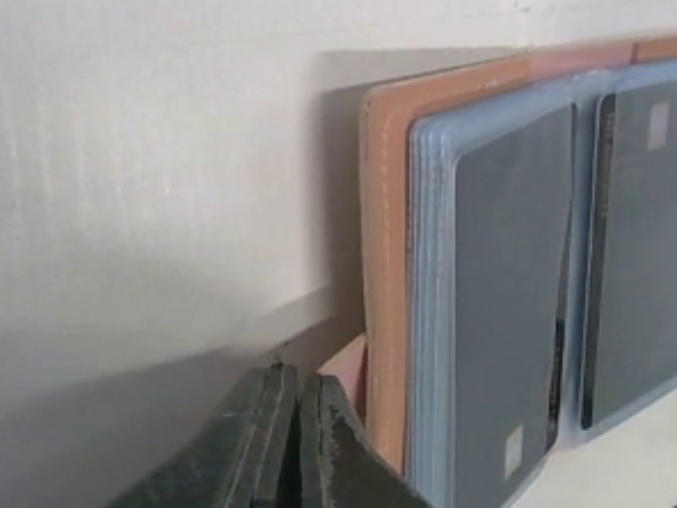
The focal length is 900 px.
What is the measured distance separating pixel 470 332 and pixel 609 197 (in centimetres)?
5.9

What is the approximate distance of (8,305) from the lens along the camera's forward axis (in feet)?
0.417

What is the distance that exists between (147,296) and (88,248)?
14 millimetres

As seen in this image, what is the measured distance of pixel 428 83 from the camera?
156mm

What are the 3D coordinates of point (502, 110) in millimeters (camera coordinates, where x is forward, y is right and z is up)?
(167, 30, 26)

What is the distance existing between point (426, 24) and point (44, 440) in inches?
3.99

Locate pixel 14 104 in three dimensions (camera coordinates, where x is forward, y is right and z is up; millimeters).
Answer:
(122, -44, 20)

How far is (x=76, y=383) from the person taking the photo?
13.8cm

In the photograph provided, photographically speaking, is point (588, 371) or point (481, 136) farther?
point (588, 371)

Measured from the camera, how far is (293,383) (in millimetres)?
132

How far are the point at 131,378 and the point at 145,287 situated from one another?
15mm

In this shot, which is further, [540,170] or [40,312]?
[540,170]

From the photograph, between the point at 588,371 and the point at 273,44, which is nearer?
the point at 273,44

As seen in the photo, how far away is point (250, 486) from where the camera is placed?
0.303 ft

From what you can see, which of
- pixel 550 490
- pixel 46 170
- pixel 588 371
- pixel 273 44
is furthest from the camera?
pixel 550 490

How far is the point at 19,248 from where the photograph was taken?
0.415 ft

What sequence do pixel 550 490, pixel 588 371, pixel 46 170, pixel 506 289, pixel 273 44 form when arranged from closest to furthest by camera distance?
1. pixel 46 170
2. pixel 273 44
3. pixel 506 289
4. pixel 588 371
5. pixel 550 490

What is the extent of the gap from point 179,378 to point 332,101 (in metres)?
0.055

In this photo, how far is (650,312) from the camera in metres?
0.237

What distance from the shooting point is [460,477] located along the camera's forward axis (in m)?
0.181

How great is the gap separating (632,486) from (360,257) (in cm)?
15.7

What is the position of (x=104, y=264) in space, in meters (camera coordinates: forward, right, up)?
(0.136, -0.036, -0.002)

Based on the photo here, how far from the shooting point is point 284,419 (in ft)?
0.384
